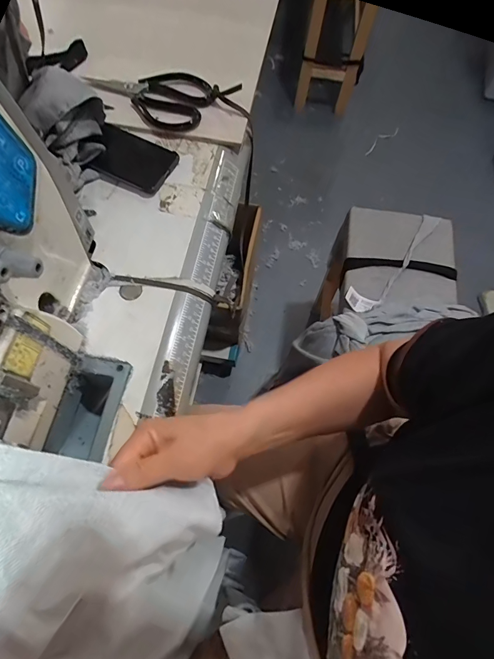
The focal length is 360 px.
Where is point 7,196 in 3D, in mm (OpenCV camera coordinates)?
(-182, -101, 277)

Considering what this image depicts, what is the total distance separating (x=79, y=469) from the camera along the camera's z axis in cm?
26.9

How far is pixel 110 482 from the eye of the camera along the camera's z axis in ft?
0.880

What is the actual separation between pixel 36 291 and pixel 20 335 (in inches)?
2.46

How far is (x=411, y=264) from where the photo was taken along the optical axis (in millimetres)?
785

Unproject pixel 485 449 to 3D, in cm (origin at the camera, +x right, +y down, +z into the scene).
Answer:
(14.4, 7.2, 22.0)

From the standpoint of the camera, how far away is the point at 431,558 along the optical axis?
0.232 metres

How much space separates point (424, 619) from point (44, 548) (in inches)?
9.33

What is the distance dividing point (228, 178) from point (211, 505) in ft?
1.312

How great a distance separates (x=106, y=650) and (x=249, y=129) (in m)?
0.609

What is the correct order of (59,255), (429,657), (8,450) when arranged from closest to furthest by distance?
(429,657) < (8,450) < (59,255)

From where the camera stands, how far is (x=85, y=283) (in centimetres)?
41.2

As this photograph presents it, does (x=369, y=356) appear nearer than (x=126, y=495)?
No

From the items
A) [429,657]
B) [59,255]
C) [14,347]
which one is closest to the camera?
[429,657]

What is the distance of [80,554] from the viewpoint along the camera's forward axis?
0.235 metres

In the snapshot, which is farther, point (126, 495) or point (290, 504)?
point (290, 504)

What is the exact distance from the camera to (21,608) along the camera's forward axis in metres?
0.212

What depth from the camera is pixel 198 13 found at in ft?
1.911

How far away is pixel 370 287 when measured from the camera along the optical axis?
0.762 m

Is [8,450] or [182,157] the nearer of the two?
[8,450]

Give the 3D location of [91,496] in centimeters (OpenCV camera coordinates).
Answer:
(-10.9, 11.7, 25.6)

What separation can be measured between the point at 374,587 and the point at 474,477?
4.21 inches

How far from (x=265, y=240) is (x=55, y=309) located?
107.9 centimetres
